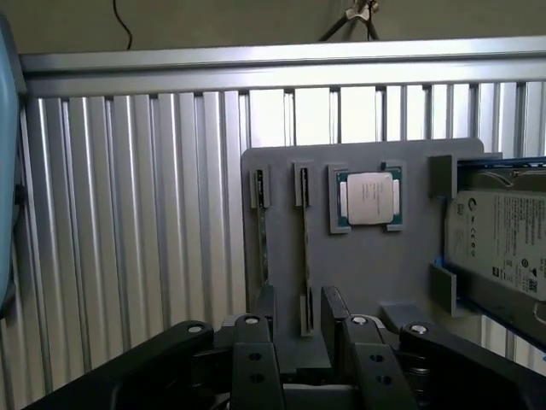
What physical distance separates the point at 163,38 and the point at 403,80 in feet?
3.557

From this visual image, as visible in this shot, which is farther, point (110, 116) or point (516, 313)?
point (110, 116)

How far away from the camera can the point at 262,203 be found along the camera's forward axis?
0.276m

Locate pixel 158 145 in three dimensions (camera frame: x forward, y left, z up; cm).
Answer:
(30.2, 10.3, 5.7)

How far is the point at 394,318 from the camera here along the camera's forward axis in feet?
0.888

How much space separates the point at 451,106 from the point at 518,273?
6.19 inches

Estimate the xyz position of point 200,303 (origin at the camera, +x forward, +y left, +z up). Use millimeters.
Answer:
(311, 66, -88)

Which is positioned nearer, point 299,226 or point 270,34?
point 299,226

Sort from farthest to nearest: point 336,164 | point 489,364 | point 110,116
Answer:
1. point 110,116
2. point 336,164
3. point 489,364

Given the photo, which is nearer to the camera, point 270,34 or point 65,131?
point 65,131

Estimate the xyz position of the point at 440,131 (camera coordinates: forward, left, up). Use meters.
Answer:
(0.292, -0.147, 0.067)

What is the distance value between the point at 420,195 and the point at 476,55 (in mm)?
130

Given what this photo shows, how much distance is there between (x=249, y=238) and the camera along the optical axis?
30.2 cm

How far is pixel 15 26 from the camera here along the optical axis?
1158 millimetres

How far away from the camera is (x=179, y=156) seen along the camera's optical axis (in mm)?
301

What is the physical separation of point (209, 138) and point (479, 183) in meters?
0.216

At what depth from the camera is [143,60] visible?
0.293 metres

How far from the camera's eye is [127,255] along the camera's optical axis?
309 millimetres

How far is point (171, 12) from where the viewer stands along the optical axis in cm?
113.2

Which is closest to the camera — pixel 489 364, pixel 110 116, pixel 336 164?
pixel 489 364

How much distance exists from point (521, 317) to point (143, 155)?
307 millimetres

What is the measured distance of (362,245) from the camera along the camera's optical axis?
29.5 centimetres

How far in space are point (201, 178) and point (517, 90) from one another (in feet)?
0.955
